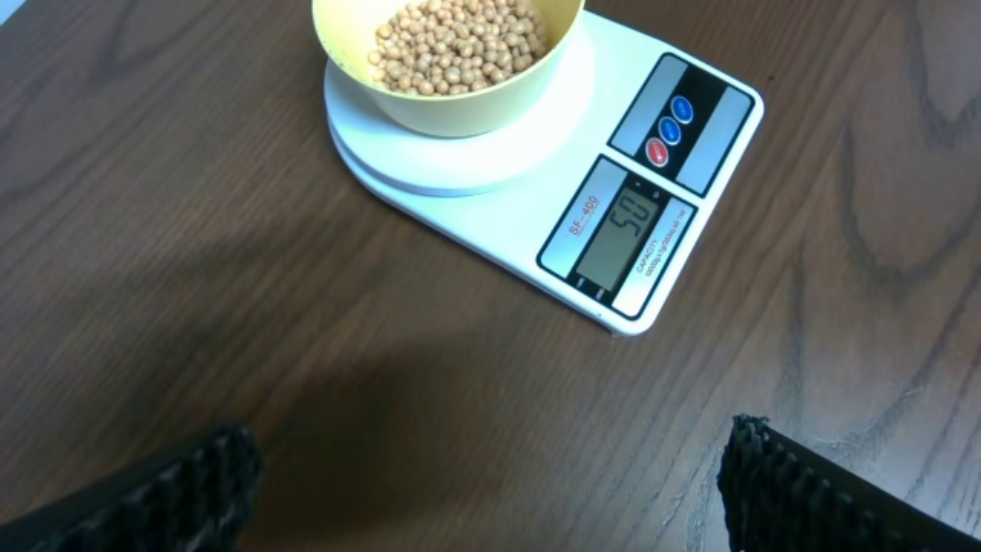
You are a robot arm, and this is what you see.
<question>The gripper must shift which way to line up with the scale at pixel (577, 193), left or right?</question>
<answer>For the scale at pixel (577, 193), it's right.</answer>
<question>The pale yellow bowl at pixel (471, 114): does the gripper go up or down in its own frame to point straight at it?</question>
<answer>To aim directly at the pale yellow bowl at pixel (471, 114), the end effector must shift, in its own frame, up.</answer>
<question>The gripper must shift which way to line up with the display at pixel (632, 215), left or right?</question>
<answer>For the display at pixel (632, 215), it's right.</answer>
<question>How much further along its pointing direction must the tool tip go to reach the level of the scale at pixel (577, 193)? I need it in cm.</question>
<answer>16.9 centimetres along the approach axis.</answer>
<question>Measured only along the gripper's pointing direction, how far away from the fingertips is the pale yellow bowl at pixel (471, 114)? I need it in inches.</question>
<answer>The pale yellow bowl at pixel (471, 114) is 6.0 inches ahead.</answer>
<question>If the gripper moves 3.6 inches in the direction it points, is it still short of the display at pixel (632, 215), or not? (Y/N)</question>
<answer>Y</answer>
